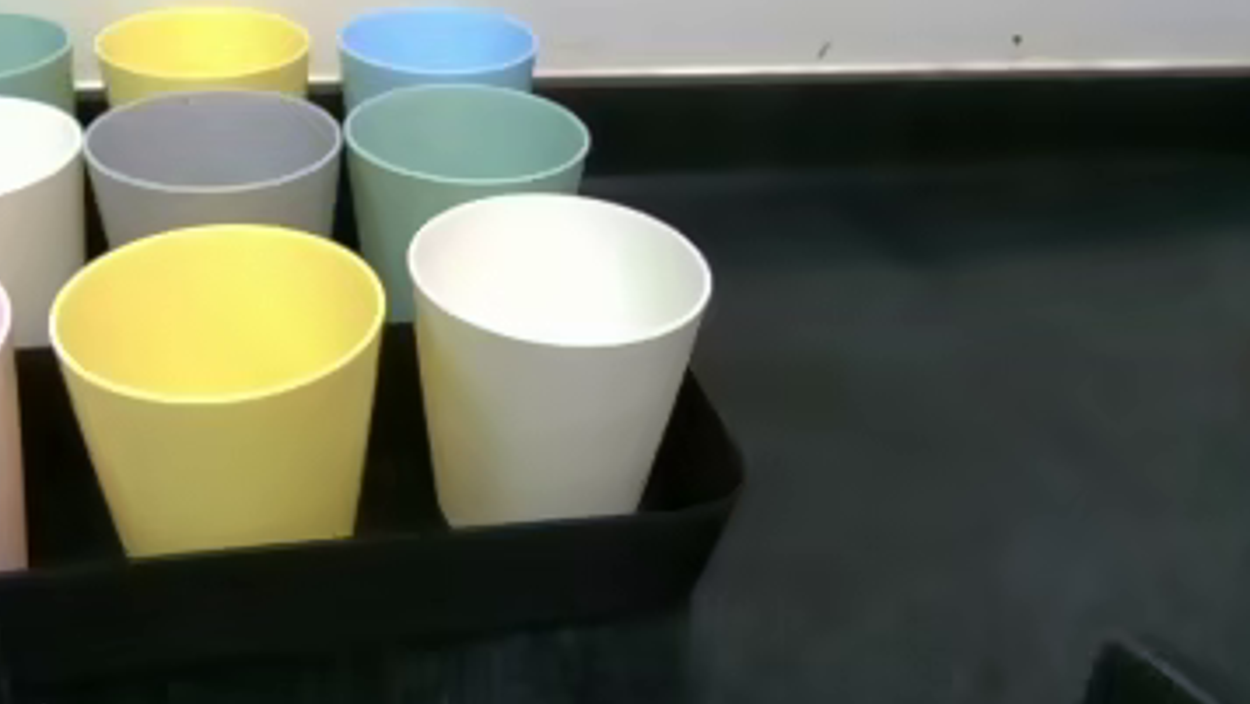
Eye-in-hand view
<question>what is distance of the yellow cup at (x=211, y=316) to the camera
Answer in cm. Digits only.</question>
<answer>28.9</answer>
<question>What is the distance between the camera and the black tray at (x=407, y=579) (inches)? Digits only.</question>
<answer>10.5</answer>
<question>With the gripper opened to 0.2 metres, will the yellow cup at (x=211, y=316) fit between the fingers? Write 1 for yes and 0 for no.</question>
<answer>1</answer>
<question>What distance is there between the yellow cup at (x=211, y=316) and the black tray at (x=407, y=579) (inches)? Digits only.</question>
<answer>3.3</answer>
